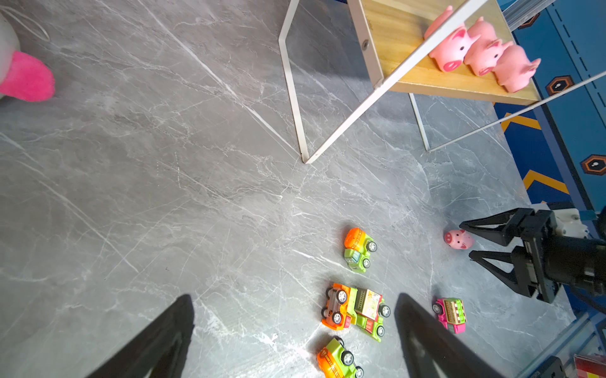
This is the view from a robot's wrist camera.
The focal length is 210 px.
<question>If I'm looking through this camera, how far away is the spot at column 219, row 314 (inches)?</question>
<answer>It's about 8.9 inches away.</answer>
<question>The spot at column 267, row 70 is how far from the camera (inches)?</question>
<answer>12.9 inches.</answer>
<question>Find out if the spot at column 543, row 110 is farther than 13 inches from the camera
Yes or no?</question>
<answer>Yes</answer>
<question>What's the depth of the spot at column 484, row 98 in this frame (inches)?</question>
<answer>9.3 inches or so.</answer>
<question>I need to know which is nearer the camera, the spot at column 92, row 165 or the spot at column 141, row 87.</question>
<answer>The spot at column 92, row 165.</answer>
